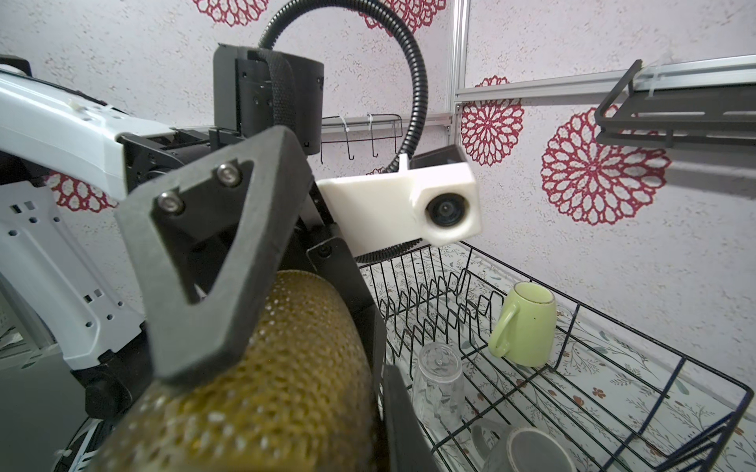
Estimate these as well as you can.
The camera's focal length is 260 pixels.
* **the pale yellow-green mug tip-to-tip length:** 12 cm.
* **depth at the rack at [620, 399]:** 39 cm.
